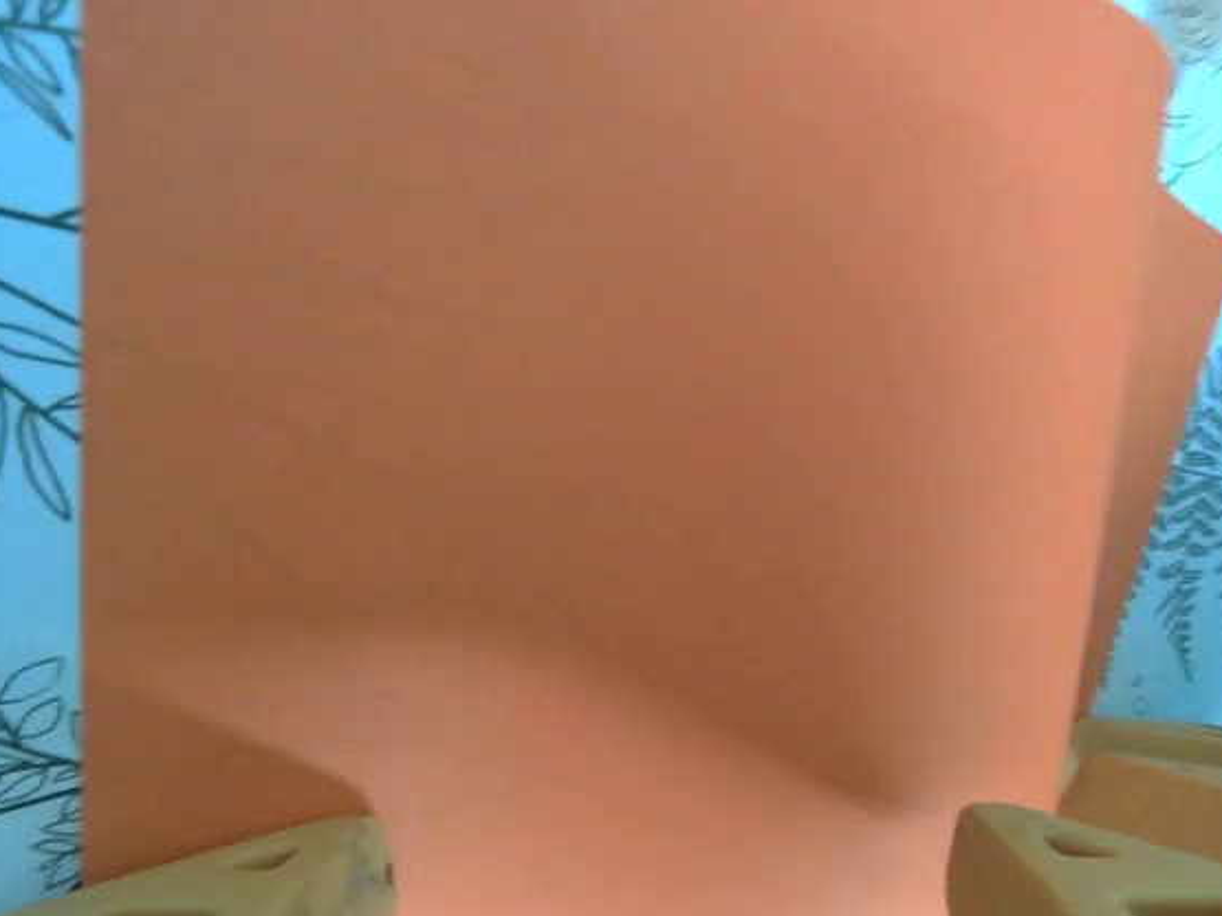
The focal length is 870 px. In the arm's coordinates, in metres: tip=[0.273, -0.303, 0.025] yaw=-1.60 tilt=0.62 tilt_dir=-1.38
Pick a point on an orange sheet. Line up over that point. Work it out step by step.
Orange sheet: at (608, 395)
Where the gripper would land: (586, 779)
Error right in the image: about 0.006 m
Error up in the image: about 0.047 m
Image right, in the arm's axes = (cos(yaw), sin(yaw)) = (cos(-1.60), sin(-1.60)) = (-0.029, -1.000)
Image up, in the arm's axes = (-sin(yaw), cos(yaw)) = (1.000, -0.029)
Move = error right * image right + error up * image up = 0.006 * (-0.029, -1.000) + 0.047 * (1.000, -0.029) = (0.047, -0.007) m
Goal = tip + move = (0.273, -0.303) + (0.047, -0.007) = (0.320, -0.310) m
Length of the move = sqrt(0.047^2 + (-0.007)^2) = 0.048 m
Lined up before moving (within 0.02 m)? 0.048 >= 0.02, so no
